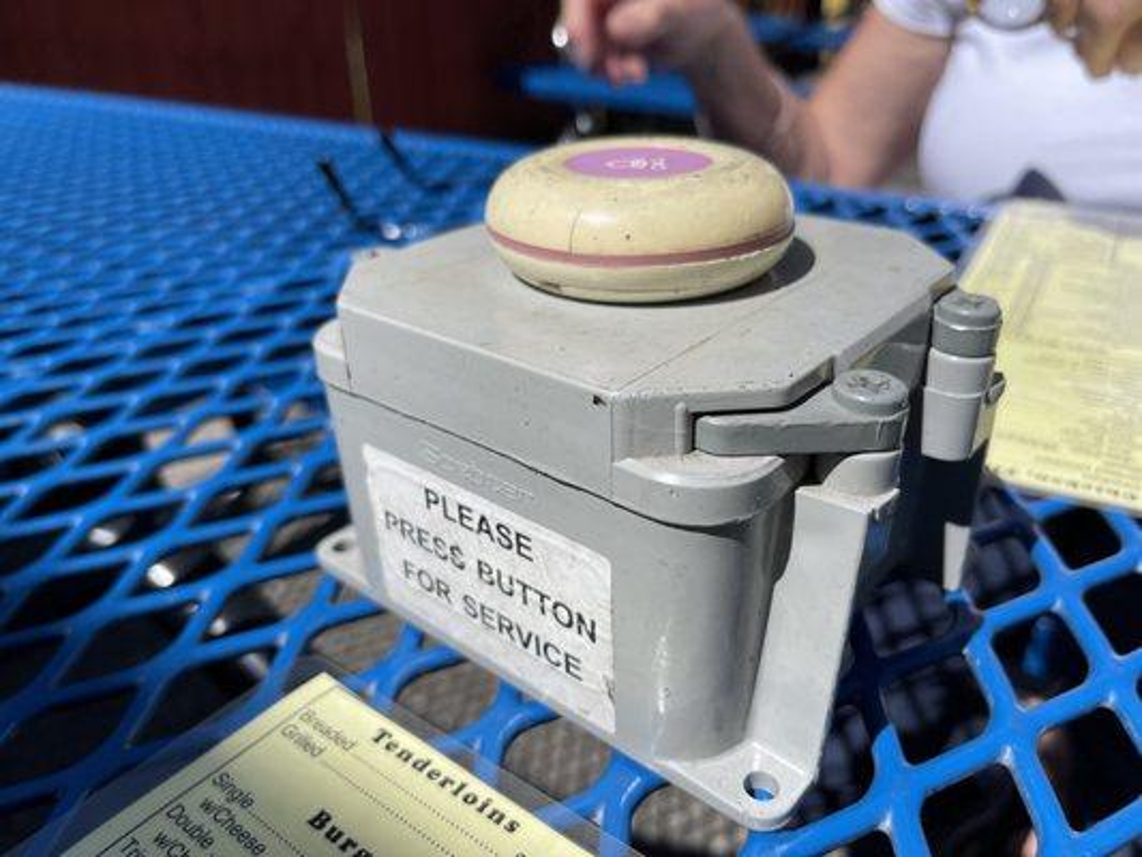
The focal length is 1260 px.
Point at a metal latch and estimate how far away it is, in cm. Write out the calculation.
Position in the image: (817, 421)
Endpoints: (695, 442), (907, 403)
Apparent span = √((907 - 695)² + (442 - 403)²) = 216 px
True span ≈ 3.8 cm
Depth = focal length × true span / apparent span = 1260 × 3.8 / 216 = 22.2 cm
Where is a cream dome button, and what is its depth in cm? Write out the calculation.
Position in the image: (639, 219)
Endpoints: (485, 219), (791, 217)
Apparent span = √((791 - 485)² + (219 - 217)²) = 306 px
True span ≈ 6.0 cm
Depth = focal length × true span / apparent span = 1260 × 6.0 / 306 = 24.7 cm
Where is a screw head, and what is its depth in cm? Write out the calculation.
Position in the image: (870, 393)
Endpoints: (834, 384), (907, 399)
Apparent span = √((907 - 834)² + (399 - 384)²) = 75 px
True span ≈ 1.3 cm
Depth = focal length × true span / apparent span = 1260 × 1.3 / 75 = 21.8 cm
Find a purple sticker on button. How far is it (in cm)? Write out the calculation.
Position in the image: (637, 161)
Endpoints: (564, 163), (712, 161)
Apparent span = √((712 - 564)² + (163 - 161)²) = 148 px
True span ≈ 3.2 cm
Depth = focal length × true span / apparent span = 1260 × 3.2 / 148 = 27.2 cm
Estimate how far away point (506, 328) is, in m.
0.24
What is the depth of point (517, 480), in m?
0.25
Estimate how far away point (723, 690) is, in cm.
24.8
